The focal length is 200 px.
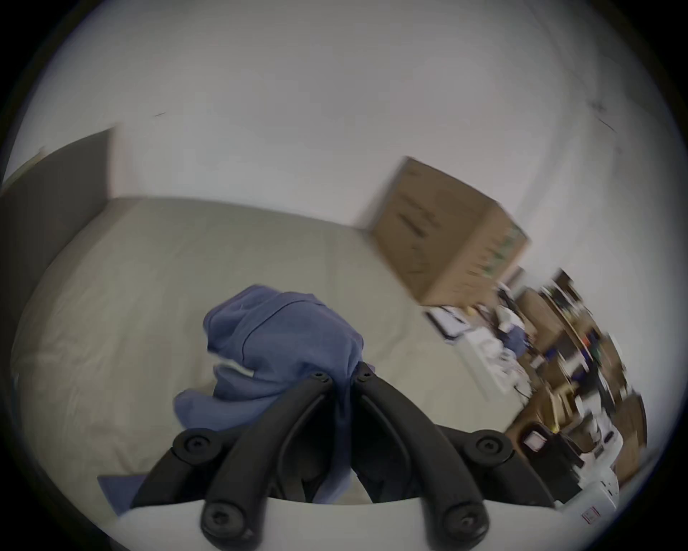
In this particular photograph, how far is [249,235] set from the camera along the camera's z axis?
70.5 centimetres

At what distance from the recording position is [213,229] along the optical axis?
650mm

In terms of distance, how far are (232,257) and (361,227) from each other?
2.584 feet

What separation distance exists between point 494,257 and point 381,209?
2.145ft

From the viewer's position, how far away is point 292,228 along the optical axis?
0.88 metres

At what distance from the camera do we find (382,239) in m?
1.07

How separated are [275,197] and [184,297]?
0.67 m

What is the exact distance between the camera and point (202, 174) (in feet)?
2.30

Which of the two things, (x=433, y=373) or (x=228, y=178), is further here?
(x=228, y=178)

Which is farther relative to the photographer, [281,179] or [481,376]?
[281,179]

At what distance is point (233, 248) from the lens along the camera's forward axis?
0.62 metres

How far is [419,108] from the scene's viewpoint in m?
0.76

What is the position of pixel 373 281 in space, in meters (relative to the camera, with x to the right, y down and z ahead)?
(0.113, 0.019, 0.793)

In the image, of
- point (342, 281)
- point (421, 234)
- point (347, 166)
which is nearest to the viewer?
point (342, 281)

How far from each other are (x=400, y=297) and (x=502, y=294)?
0.95 m

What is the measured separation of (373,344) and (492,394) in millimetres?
468

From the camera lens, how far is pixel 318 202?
99.7cm

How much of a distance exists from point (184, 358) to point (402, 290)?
776 millimetres

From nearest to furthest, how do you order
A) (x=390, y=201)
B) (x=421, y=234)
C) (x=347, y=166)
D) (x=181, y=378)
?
(x=181, y=378), (x=421, y=234), (x=347, y=166), (x=390, y=201)

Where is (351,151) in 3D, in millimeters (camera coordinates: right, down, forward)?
(33, -598, 862)

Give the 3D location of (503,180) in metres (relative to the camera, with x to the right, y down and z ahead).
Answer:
(1.320, -0.793, 1.221)

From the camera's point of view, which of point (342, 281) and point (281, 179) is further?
point (281, 179)

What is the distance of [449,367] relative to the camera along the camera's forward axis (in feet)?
1.87
